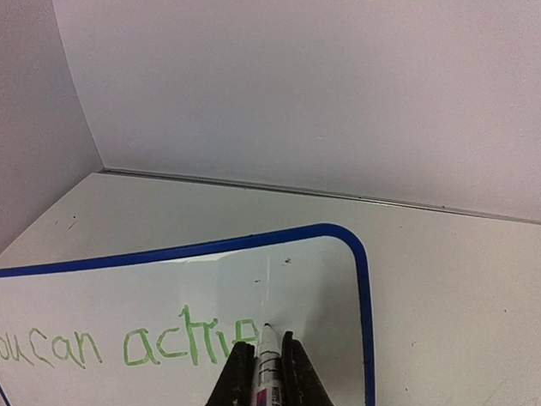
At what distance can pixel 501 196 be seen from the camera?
1.314 ft

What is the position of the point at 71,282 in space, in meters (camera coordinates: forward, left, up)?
(0.137, 0.113, -0.045)

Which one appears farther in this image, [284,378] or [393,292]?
[393,292]

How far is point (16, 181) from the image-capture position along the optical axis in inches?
19.74

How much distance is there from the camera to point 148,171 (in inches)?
26.85

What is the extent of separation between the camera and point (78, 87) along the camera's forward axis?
23.91 inches

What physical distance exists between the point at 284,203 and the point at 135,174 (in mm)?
411

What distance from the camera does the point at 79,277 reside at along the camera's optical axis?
0.137 m

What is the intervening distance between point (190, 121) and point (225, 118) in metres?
0.080

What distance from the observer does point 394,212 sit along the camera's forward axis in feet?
1.462

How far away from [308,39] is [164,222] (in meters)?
0.380

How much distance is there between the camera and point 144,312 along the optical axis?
0.137 meters

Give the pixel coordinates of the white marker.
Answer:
(270, 374)

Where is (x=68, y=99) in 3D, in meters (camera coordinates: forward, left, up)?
(0.599, 0.513, 0.263)

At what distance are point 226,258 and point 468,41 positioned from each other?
1.363 feet

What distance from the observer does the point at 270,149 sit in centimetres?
52.9

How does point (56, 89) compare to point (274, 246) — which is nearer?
point (274, 246)

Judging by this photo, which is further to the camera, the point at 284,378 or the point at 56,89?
the point at 56,89
